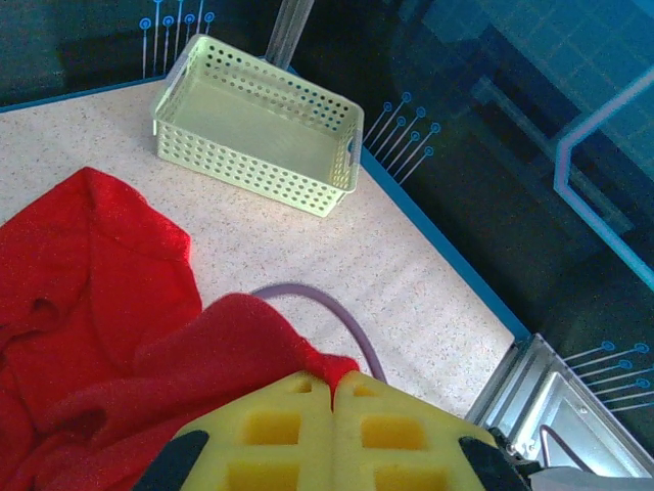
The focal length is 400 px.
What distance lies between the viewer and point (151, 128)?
0.590 meters

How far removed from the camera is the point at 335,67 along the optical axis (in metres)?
0.748

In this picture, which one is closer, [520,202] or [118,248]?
[118,248]

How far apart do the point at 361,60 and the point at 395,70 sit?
7.4 centimetres

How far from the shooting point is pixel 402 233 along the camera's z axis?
694 millimetres

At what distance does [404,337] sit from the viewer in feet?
1.932

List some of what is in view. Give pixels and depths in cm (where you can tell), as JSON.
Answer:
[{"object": "t-shirt", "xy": [92, 307], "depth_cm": 41.6}, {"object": "purple cable", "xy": [347, 317]}, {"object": "basket", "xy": [261, 123], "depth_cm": 68.6}]

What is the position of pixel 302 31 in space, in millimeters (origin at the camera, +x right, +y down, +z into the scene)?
(-46, -408, 756)

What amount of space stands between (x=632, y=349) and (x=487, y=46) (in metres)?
0.507

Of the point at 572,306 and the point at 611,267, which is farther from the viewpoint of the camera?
the point at 572,306

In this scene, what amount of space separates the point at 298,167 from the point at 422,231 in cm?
25.1

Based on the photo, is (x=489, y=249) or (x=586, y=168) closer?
(x=586, y=168)

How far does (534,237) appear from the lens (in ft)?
2.079

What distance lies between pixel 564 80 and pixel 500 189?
0.180 meters

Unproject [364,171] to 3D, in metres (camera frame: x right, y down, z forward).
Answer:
(0.069, -0.136, 0.737)

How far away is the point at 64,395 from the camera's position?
0.373 m

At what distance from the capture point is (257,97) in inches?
27.06

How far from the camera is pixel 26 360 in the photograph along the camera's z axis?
0.375 metres
